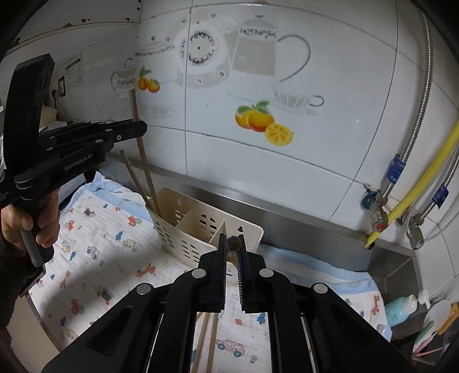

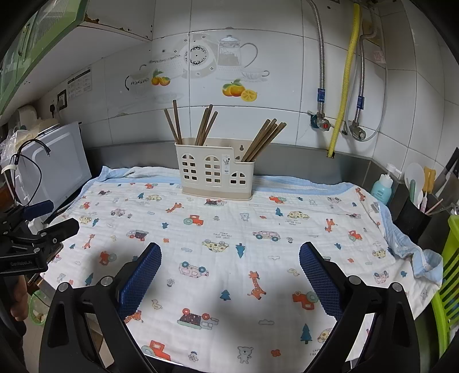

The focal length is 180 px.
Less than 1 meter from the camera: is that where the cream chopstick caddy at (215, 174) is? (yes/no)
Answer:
Yes
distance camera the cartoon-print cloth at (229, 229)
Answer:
0.365 meters
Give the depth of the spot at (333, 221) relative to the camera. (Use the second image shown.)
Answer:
0.381 meters
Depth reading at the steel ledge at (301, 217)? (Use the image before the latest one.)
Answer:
0.331 meters
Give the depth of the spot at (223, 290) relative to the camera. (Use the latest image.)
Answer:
0.251 meters
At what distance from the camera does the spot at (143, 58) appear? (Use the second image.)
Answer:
0.382 meters
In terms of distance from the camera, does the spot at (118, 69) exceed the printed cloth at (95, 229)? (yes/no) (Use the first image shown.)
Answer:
No
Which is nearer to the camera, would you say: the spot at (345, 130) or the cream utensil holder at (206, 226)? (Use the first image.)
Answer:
The spot at (345, 130)
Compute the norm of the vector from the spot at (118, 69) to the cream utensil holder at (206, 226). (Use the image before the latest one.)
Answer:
0.414 meters
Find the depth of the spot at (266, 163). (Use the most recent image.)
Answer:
0.529 meters
